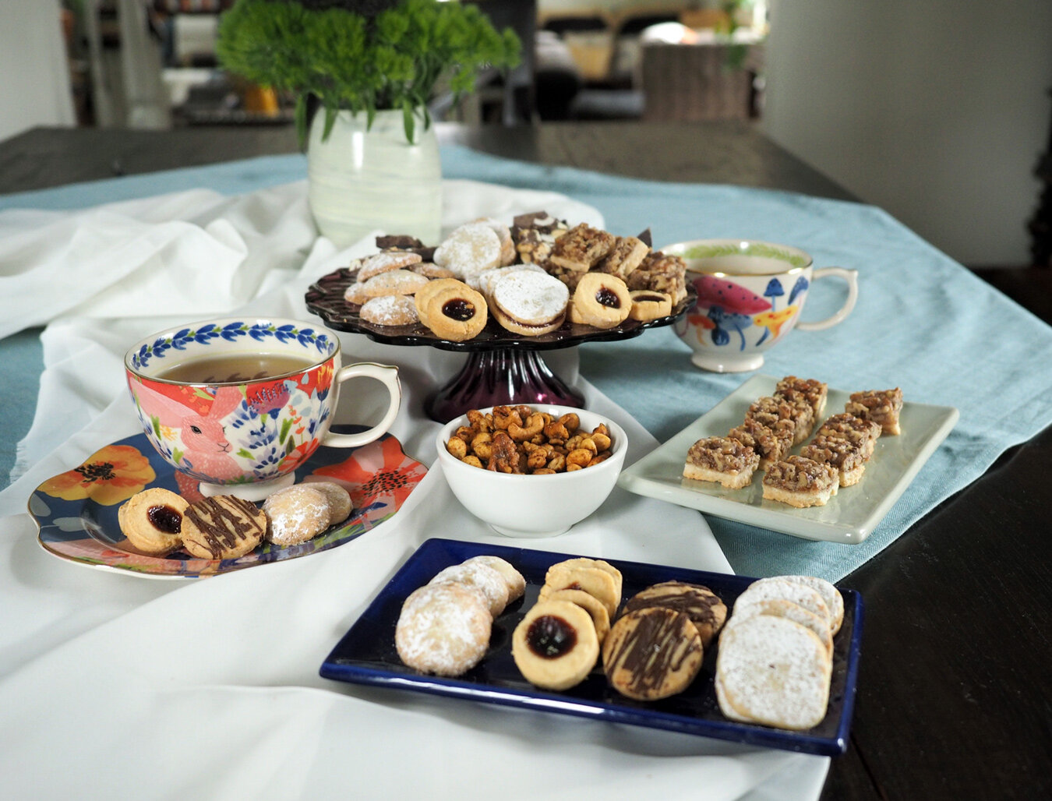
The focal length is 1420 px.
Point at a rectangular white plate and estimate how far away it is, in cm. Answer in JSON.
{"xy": [781, 516], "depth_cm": 71.7}
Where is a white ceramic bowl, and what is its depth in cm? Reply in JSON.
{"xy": [534, 492], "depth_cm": 70.3}
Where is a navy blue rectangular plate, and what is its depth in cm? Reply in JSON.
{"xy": [594, 690], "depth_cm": 59.7}
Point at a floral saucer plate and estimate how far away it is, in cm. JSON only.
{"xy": [142, 467], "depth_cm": 78.4}
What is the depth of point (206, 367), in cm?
79.2
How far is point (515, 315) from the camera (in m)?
0.80
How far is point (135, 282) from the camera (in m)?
1.06
